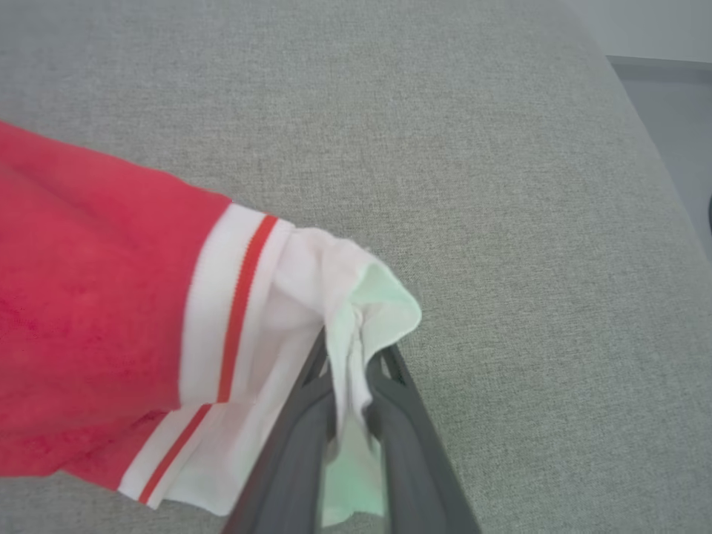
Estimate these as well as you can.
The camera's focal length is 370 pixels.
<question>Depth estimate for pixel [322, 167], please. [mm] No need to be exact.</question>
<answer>194 millimeters.</answer>
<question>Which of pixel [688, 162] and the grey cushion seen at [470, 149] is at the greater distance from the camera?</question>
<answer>Pixel [688, 162].</answer>
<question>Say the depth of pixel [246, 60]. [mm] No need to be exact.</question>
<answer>217 millimeters.</answer>
